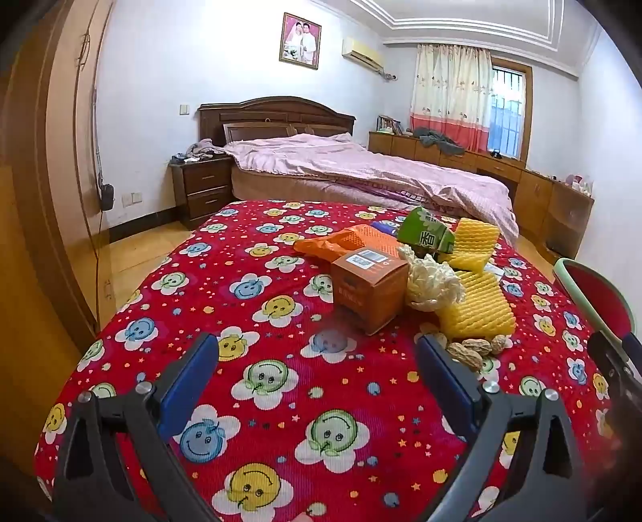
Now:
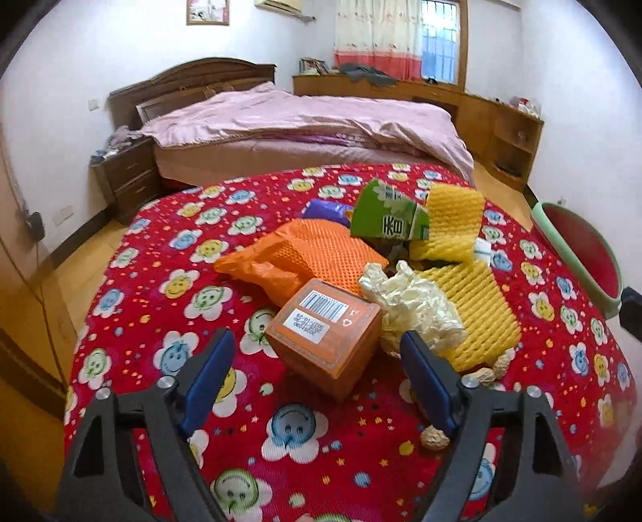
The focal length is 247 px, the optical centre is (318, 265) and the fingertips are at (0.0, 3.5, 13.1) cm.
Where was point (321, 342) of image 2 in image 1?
[368, 268]
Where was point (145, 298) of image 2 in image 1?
[231, 252]
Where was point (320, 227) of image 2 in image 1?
[376, 231]
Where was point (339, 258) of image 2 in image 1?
[387, 248]
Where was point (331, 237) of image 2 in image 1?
[383, 237]
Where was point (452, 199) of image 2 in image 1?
[474, 229]
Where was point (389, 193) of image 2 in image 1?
[428, 217]
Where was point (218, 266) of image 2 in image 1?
[296, 244]
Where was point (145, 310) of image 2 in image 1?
[230, 259]
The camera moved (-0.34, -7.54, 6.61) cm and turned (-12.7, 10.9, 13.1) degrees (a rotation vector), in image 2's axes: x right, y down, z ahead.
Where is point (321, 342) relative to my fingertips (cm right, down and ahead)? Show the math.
In image 1: (368, 268)
Lens distortion: small
Without the rotation = (368, 268) rotated by (12.7, -10.9, -13.1) degrees = (314, 207)
Shift in y = 207 - 342 = -135 px
Pixels from centre = 207 - 265 = -58 px
Depth = (focal length · move down - pixels from centre · move ahead) / shift = (247 · (-7.54) - (-58) · 6.61) / (-135) = (-1862.38 - (-383.38)) / (-135) = -1479 / (-135) = 11.0 cm
Right of the camera = (x - centre x) · depth / focal length = (321 - 318) · 11.0 / 247 = 0.1 cm
Down from the camera = (y - centre y) · depth / focal length = (342 - 265) · 11.0 / 247 = 3.4 cm
From the fingertips = (right, down, depth) - fingertips = (0.1, 3.4, 11.0) - (0.0, 3.5, 13.1) = (0.1, -0.1, -2.1) cm
Between the fingers? yes
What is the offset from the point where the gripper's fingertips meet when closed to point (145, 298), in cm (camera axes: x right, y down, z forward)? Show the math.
In image 1: (231, 252)
Lens distortion: too large to triangulate
Depth ≈ 18.7 cm
Right of the camera ≈ -16.0 cm
Down from the camera ≈ 3.1 cm
From the fingertips = (right, down, depth) - fingertips = (-16.0, 3.1, 18.7) - (0.0, 3.5, 13.1) = (-16.0, -0.4, 5.6) cm
Between the fingers? no
